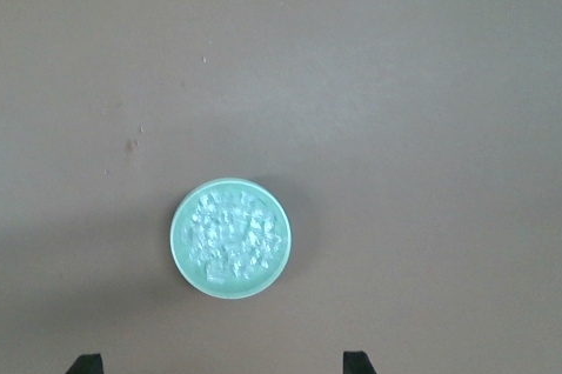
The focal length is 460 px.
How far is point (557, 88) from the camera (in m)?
0.553
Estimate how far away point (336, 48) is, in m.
0.540
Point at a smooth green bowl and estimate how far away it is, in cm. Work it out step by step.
Pixel: (235, 288)
Endpoints: (171, 238), (290, 238)
Size in the image = 290 − 171 = 119 px
Actual size ≈ 13.6 cm
Depth = focal length × actual size / size in the image = 460 × 13.6 / 119 = 52.6 cm
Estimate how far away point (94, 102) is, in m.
0.538
